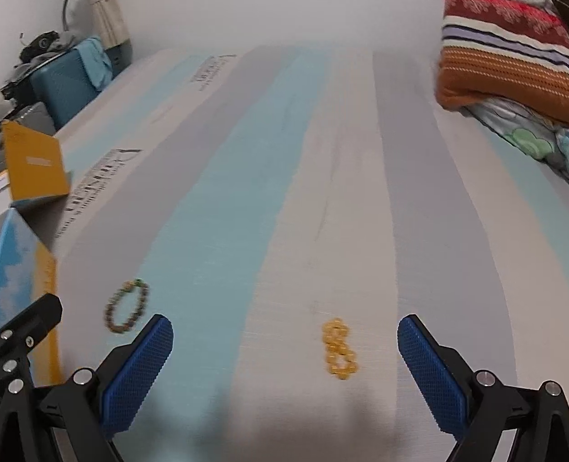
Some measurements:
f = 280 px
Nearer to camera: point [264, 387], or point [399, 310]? Should be point [264, 387].
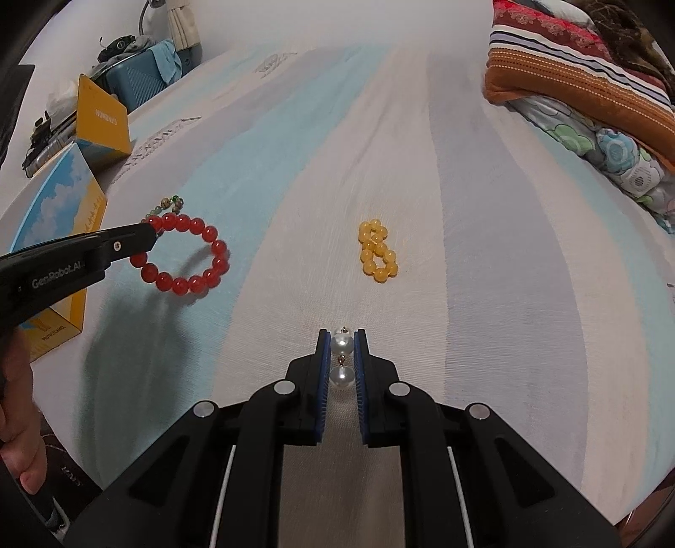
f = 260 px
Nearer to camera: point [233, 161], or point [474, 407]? Should be point [474, 407].
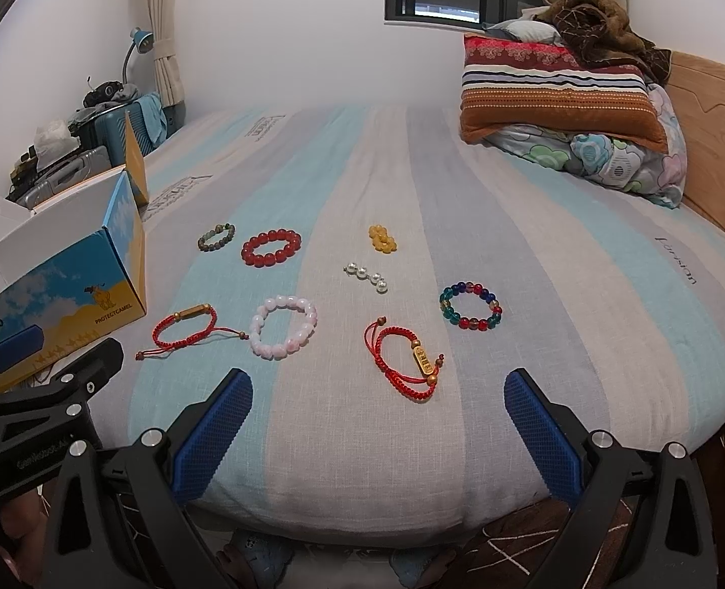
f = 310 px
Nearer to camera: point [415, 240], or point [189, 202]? Should be point [415, 240].
